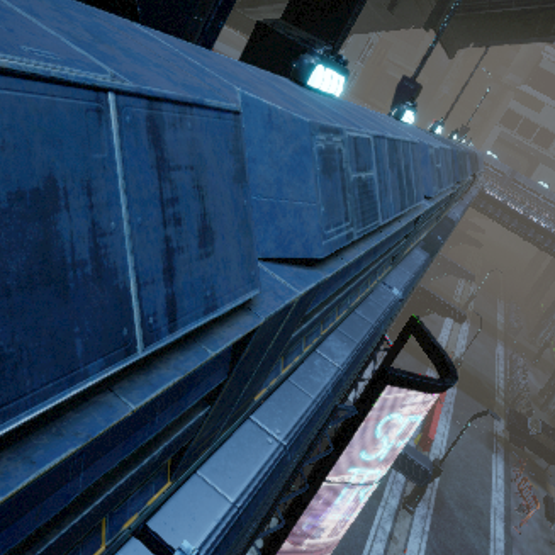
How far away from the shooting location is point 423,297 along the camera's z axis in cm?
3499

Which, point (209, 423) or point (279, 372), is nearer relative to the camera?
point (209, 423)

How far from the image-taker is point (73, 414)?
5.71ft

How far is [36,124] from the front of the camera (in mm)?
1511

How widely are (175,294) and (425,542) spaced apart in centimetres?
2433

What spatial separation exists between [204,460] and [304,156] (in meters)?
2.03

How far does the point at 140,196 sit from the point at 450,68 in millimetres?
76065

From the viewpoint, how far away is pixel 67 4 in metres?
2.67

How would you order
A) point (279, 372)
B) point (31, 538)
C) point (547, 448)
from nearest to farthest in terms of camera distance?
point (31, 538) < point (279, 372) < point (547, 448)

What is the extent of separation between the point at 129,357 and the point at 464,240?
2523 inches

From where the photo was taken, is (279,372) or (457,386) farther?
(457,386)

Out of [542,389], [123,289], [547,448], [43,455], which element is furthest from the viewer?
[542,389]

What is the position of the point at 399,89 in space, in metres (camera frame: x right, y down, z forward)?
(3.38, -5.21, 14.08)

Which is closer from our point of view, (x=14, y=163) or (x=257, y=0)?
(x=14, y=163)

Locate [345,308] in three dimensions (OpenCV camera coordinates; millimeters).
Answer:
(785, 304, 6180)

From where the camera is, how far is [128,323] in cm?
187

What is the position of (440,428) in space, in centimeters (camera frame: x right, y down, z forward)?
(926, 821, 3136)

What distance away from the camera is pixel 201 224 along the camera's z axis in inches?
89.3

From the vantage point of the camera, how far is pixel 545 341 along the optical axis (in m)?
48.1

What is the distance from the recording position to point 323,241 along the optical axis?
3662mm

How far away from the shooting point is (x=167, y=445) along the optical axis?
105 inches

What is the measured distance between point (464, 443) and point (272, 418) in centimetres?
2982

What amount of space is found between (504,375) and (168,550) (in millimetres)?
44486
